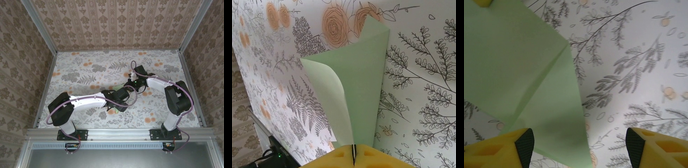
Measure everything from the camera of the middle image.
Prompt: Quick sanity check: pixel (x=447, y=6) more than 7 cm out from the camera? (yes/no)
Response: yes

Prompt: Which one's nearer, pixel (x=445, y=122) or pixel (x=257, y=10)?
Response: pixel (x=445, y=122)

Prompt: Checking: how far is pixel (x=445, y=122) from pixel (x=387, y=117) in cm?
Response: 5.0 cm

